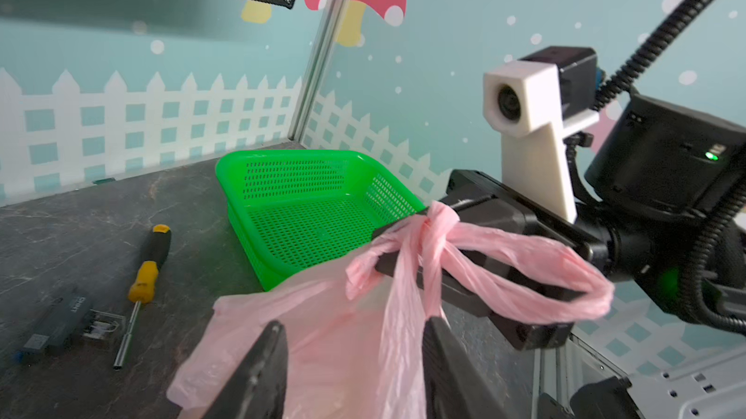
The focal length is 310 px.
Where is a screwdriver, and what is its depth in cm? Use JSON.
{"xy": [149, 266], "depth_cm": 39.7}
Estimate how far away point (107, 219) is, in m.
0.456
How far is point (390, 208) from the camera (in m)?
0.701
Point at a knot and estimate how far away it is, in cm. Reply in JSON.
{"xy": [436, 217], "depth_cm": 16.2}
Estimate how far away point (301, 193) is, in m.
0.662
